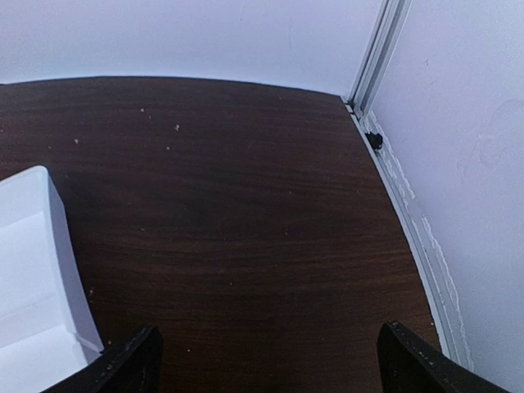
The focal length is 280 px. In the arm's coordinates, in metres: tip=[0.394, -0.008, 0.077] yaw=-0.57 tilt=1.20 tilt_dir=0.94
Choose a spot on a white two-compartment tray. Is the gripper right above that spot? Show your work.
White two-compartment tray: pixel (50, 339)
Spot straight below the gripper: (252, 369)
Offset right in the image: about -0.128 m
Offset up in the image: about -0.005 m (measured in the arm's xy plane; from this camera angle, the point appears above the landing spot)
Image right, in the arm's axes = (cos(yaw), sin(yaw)) = (cos(-0.57), sin(-0.57)) = (0.842, -0.540)
Image up, in the arm's axes = (-sin(yaw), cos(yaw)) = (0.540, 0.842)
Move = offset right * image right + offset up * image up = -0.128 * (0.842, -0.540) + (-0.005) * (0.540, 0.842) = (-0.110, 0.065) m
Target = tip + move = (0.394, -0.008) + (-0.110, 0.065) = (0.284, 0.057) m
Length of the move = sqrt((-0.110)^2 + 0.065^2) = 0.128 m
Lined up (within 0.02 m)? 0.128 >= 0.02, so no
